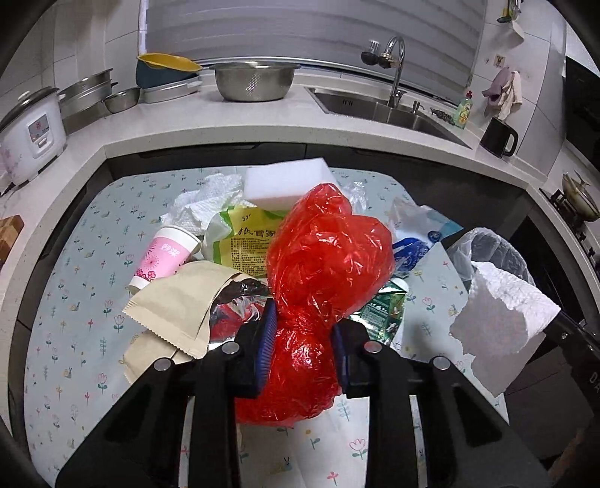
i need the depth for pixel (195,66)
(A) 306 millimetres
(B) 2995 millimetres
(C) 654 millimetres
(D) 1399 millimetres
(C)

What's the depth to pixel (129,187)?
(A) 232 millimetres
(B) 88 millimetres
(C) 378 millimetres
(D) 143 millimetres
(C)

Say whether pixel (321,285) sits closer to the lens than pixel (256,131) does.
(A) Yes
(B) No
(A)

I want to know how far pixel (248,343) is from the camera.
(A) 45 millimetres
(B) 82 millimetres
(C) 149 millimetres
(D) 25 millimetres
(B)

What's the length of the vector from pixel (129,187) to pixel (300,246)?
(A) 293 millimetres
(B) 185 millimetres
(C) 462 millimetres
(C)

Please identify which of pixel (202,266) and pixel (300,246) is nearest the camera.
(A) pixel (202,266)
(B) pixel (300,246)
(B)

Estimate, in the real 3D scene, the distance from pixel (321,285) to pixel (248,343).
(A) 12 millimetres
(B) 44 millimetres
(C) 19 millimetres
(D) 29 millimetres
(B)

